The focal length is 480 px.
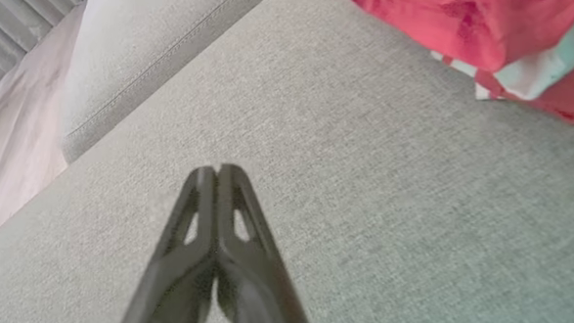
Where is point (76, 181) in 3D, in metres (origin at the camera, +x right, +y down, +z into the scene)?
(-0.166, 0.016, 0.363)

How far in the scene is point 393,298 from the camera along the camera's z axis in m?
0.157

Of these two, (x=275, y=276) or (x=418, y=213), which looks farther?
(x=418, y=213)

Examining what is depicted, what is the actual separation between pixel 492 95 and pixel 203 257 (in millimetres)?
134

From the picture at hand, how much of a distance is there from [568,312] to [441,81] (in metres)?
0.096

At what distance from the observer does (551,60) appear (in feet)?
0.450

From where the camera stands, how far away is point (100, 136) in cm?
59.6

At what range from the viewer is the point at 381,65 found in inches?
8.81

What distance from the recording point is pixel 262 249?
0.081m

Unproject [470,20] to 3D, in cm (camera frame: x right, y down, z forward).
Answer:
(5.7, -4.5, 16.0)

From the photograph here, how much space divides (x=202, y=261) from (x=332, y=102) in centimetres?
16.0

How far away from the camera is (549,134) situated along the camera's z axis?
0.162 m

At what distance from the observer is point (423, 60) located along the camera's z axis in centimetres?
21.1

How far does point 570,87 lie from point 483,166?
0.110 ft

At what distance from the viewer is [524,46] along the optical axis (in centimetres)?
13.3

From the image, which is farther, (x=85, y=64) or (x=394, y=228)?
(x=85, y=64)

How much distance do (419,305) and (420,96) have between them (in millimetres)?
85

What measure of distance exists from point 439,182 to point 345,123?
0.180 feet

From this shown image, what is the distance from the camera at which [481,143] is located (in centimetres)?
17.2

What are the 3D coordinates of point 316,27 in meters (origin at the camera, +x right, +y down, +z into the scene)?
(0.017, -0.078, 0.283)

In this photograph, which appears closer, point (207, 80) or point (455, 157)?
point (455, 157)

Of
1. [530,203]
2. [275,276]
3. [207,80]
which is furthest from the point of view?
[207,80]

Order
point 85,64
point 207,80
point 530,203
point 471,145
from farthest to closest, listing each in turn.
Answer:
point 85,64 > point 207,80 > point 471,145 > point 530,203
